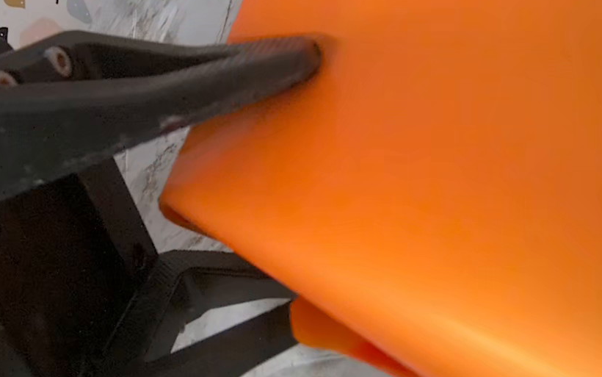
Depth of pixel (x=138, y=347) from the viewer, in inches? Estimated at 5.0 in.
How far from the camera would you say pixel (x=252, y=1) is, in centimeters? Maybe 13.0 cm.
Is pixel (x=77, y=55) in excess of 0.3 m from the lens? no
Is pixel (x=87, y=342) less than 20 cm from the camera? yes
